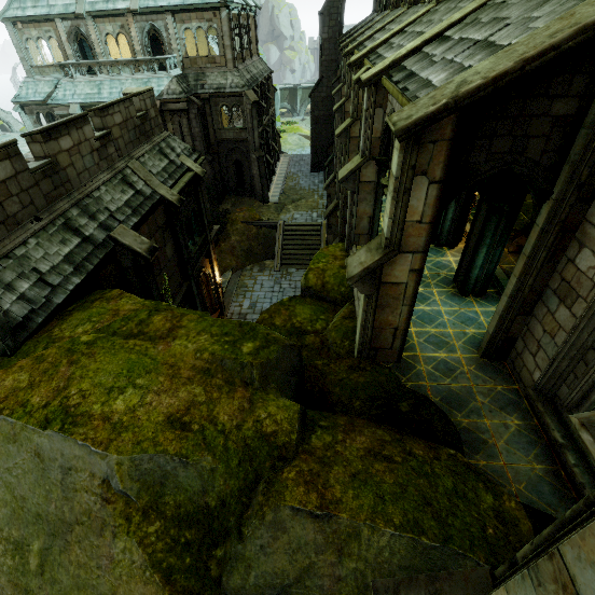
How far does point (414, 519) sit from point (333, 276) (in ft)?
30.3

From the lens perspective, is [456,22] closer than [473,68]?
No

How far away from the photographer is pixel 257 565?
12.9 ft

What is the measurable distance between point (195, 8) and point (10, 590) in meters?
34.5

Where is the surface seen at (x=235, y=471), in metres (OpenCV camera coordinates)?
(-0.83, 2.32, 4.43)

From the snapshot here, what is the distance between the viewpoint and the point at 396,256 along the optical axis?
22.5 ft

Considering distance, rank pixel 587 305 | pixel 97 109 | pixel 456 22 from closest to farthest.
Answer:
pixel 587 305 → pixel 456 22 → pixel 97 109

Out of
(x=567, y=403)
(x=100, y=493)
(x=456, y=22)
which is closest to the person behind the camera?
(x=100, y=493)

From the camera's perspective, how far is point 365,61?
1442cm

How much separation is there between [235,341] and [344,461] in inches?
103

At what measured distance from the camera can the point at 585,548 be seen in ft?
5.21

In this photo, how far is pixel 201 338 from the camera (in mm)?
5966

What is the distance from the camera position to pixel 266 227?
1224 inches

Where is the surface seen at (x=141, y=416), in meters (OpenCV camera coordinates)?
(-2.19, 1.68, 4.65)

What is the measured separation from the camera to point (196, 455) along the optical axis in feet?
14.3

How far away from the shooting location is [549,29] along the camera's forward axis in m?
5.18

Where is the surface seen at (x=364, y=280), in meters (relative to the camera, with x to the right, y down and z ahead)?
(1.39, -0.32, 7.30)

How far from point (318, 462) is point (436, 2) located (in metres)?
17.0

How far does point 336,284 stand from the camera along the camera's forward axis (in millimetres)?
12338

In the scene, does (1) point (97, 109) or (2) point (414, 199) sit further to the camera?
(1) point (97, 109)

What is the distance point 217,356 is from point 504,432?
20.1 ft

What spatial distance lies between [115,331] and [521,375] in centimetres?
880

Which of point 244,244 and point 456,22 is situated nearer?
point 456,22
